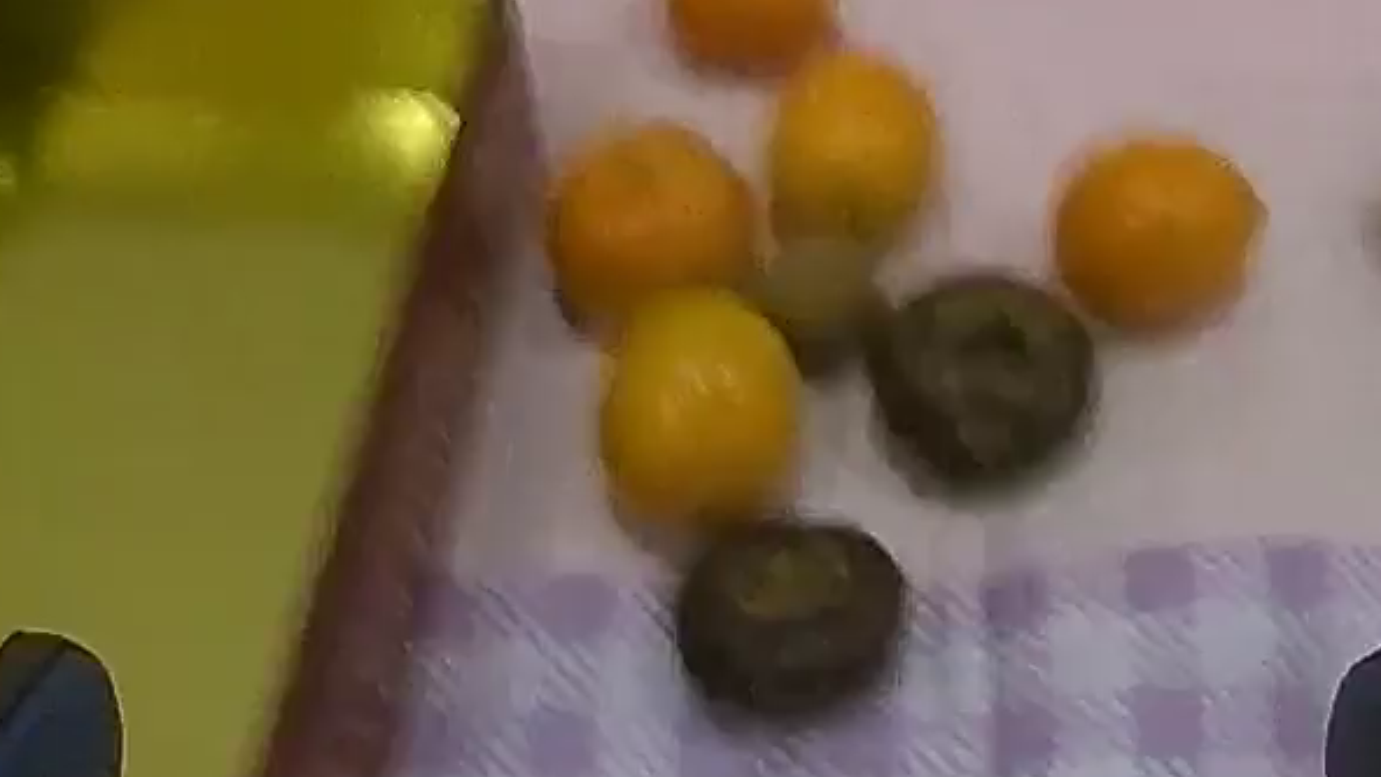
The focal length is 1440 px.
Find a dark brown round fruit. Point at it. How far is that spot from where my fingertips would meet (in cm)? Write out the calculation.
Where the fingertips would meet: at (716, 600), depth ≈ 13.1 cm
Dark brown round fruit: at (976, 369), depth ≈ 24.2 cm
Forward = object depth − fingertip depth = 24.2 − 13.1 = 11.1 cm
Right of the fingertips ≈ 4.4 cm
Down from the fingertips ≈ -1.0 cm
Total distance = √(forward² + right² + down²) = √(11.1² + 4.4² + (-1.0)²) = 12.0 cm
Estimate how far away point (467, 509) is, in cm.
26.1
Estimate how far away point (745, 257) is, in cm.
27.1
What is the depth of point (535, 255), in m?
0.299
